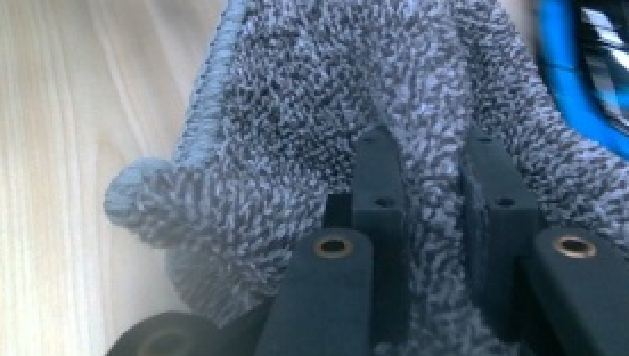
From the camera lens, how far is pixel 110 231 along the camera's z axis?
0.652 ft

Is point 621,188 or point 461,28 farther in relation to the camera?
point 461,28

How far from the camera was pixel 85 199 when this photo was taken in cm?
21.0

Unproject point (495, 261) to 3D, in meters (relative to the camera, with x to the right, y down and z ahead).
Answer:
(0.028, 0.013, 0.073)

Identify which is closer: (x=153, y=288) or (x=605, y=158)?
(x=605, y=158)

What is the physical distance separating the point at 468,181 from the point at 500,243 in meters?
0.01

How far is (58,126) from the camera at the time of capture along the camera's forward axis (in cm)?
23.3

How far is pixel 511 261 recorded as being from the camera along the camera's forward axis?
7.3 cm

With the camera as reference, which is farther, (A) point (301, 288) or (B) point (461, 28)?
(B) point (461, 28)

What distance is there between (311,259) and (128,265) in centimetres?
13.9

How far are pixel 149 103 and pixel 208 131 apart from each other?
0.14m

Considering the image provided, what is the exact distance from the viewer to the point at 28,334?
0.619 feet

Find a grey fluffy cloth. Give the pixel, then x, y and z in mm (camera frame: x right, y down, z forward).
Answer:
(354, 60), at (8, -25, 102)

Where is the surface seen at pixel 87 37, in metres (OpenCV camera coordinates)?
(-0.113, -0.071, 0.259)

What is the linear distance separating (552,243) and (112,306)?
0.16 m

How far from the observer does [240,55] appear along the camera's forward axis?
0.11 meters

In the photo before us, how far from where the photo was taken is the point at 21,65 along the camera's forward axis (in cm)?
26.1

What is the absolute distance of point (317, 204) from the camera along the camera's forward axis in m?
0.10
